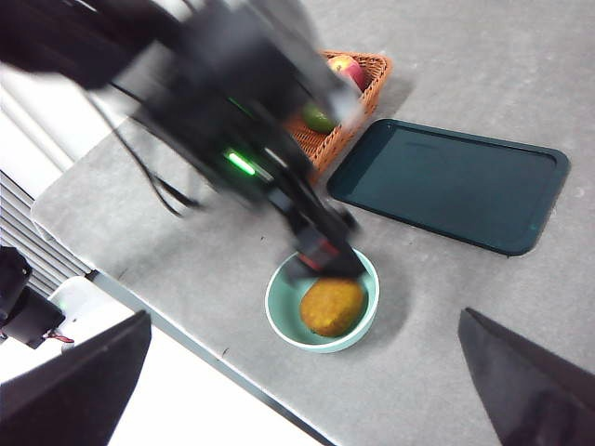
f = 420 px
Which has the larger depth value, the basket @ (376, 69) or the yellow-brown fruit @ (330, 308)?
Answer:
basket
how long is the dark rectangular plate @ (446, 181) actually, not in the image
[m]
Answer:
0.270
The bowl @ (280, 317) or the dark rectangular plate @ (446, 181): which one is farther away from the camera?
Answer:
dark rectangular plate
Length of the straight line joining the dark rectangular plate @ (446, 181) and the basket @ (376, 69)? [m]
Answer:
0.222
